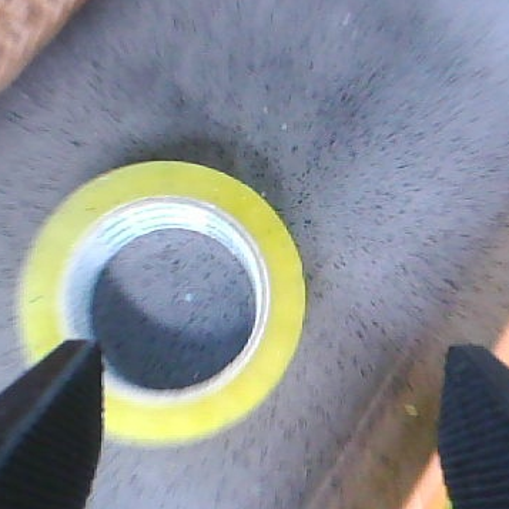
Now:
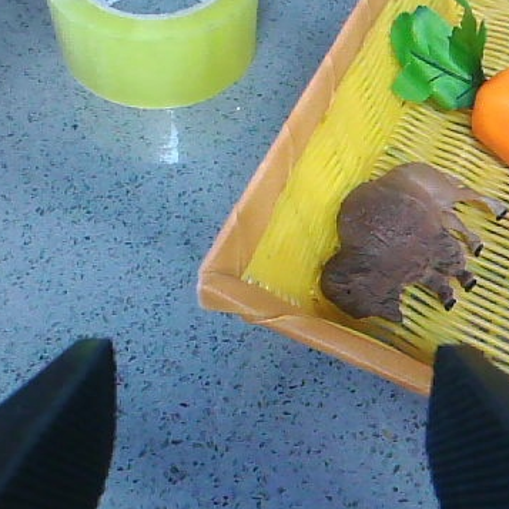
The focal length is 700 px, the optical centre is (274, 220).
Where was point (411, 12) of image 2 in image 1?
hidden
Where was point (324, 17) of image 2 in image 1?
[383, 305]
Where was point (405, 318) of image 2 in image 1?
out of view
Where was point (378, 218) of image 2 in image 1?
out of view
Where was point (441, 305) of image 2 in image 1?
out of view
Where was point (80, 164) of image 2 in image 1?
hidden
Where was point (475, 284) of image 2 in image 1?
out of view
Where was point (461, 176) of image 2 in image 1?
out of view
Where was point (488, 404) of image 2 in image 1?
on the gripper
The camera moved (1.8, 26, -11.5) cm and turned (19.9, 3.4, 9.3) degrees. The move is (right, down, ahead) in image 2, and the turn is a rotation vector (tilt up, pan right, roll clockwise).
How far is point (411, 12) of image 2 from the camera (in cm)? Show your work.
In image 1: hidden, so can't triangulate
Depth ≈ 34.5 cm
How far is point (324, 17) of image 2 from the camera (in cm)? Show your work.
In image 1: (383, 305)
Lens distortion: small
Corrected for the turn = (383, 305) rotated by (-19.9, -3.4, -9.3) degrees = (384, 553)
Shift in y = 553 - 17 = 536 px
Pixels from centre = 553 - 220 = 333 px
Depth = (focal length * move down - pixels from centre * move ahead) / shift = (700 * 26 - 333 * (-11.5)) / 536 = (18200 - (-3829.5)) / 536 = 22029.5 / 536 = 41.1 cm
